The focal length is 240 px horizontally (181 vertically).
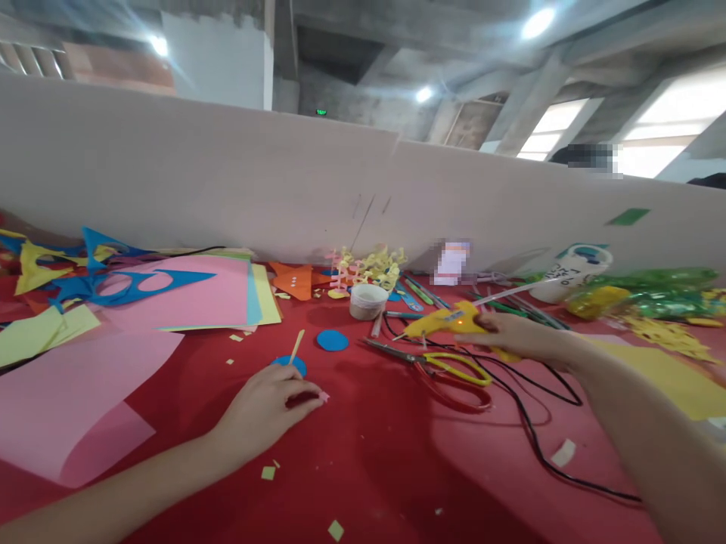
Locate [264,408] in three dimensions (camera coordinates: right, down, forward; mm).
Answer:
(-95, 176, 218)

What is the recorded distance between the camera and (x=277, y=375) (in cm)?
26.2

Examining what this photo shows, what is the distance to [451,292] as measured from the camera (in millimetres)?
688

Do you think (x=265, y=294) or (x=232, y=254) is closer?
(x=265, y=294)

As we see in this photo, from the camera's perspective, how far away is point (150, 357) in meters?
0.274

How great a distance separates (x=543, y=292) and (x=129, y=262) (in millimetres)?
1026

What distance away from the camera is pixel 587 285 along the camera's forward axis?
703mm

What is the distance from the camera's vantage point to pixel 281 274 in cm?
55.1

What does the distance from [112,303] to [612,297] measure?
105.2 centimetres

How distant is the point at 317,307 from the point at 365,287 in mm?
114

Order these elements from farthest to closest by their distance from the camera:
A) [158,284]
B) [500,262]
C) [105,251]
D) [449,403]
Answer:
[500,262] > [105,251] > [158,284] > [449,403]

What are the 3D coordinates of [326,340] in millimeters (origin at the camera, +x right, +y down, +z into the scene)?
(-62, 153, 395)

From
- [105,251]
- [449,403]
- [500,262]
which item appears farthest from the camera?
[500,262]

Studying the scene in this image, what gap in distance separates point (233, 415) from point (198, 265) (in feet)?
1.245

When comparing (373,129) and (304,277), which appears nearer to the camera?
(373,129)

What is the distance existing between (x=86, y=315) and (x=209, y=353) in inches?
7.38

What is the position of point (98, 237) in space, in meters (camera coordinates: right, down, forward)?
(-0.487, -0.085, 0.370)

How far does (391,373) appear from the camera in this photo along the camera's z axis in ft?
1.191

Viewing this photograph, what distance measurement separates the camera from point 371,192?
19.53 inches

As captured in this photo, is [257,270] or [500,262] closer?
[257,270]

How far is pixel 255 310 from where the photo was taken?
0.417 meters

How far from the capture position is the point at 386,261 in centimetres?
63.8

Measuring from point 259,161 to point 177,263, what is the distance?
0.311 metres
